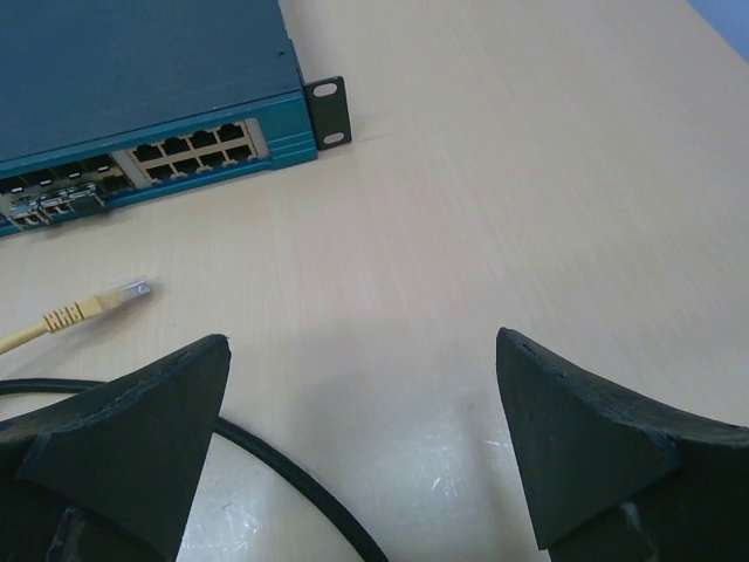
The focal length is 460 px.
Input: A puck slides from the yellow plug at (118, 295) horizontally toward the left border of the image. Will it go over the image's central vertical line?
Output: No
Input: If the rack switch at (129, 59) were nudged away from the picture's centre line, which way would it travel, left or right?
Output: Left
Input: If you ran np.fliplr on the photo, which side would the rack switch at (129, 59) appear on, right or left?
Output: Right
